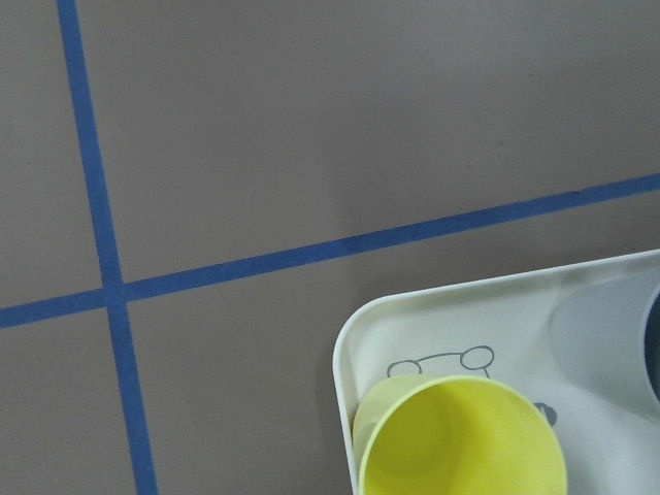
> What's the distance from my viewpoint to the surface at (x=312, y=263)? I need it in cm. Roughly is fine.
about 26 cm
> Guess how far the surface at (x=634, y=316) is from the lens. I need it in cm. Roughly is fine.
about 19 cm
> What's the distance from my viewpoint to the surface at (x=318, y=34)? I need it in cm. Roughly is fine.
about 28 cm
> How far away does the surface at (x=411, y=151) sit from the point where this was shot? I need it in cm. Roughly is fine.
about 28 cm
> 20 cm — is the surface at (x=87, y=18) closer than that to the camera?
no
